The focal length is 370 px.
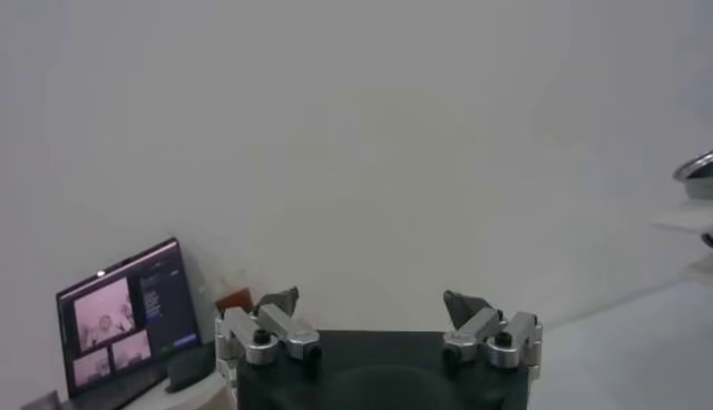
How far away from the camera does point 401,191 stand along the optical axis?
0.706 metres

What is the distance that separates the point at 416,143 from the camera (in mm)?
694

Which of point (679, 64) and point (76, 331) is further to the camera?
point (76, 331)

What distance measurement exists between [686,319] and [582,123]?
336mm

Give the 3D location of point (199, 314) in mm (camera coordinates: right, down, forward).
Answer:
(-345, 235, 794)

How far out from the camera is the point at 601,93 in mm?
625

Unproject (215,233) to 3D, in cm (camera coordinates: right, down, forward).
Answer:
(-31.1, 5.8, 79.8)

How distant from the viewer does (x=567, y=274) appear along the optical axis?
65.4 cm

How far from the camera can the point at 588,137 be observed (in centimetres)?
63.3

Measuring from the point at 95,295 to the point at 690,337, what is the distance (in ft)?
3.669

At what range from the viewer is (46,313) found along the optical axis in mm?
913

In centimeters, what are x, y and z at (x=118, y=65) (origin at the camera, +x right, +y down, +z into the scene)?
(-53.9, -31.7, 81.5)

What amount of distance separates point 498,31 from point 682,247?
486 mm

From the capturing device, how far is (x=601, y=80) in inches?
24.54

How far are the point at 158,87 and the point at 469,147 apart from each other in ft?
2.207

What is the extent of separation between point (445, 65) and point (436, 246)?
338 millimetres

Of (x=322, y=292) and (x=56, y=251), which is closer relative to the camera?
(x=322, y=292)

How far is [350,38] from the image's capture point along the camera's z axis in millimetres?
704

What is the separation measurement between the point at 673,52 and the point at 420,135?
432 mm

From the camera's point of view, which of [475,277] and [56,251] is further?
[56,251]

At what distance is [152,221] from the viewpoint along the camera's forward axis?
32.69 inches
